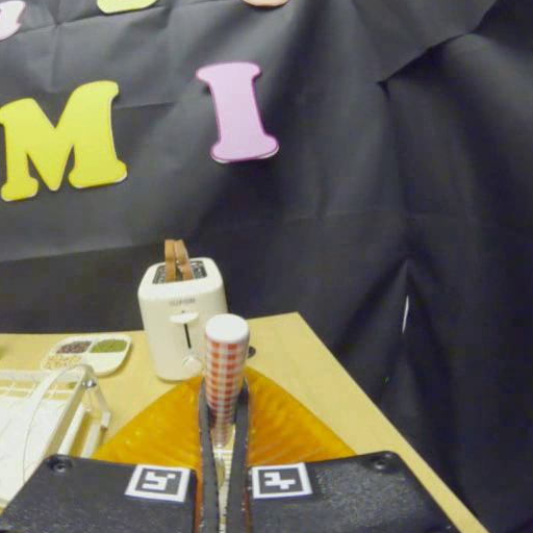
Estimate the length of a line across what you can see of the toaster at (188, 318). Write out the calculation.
True span ~ 11.9 cm
Edges: (143, 326), (227, 312)
Span in the image = sqrt((227 - 143)**2 + (326 - 312)**2) = 85 px
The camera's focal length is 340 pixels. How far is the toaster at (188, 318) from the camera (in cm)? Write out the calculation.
Depth = focal length * true span / span in the image = 340 * 11.9 / 85 = 47.6 cm
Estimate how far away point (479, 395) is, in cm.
47.6
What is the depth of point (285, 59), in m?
0.76
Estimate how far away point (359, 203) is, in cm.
82.8
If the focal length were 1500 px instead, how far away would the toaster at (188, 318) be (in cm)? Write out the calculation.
Depth = focal length * true span / span in the image = 1500 * 11.9 / 85 = 210.0 cm
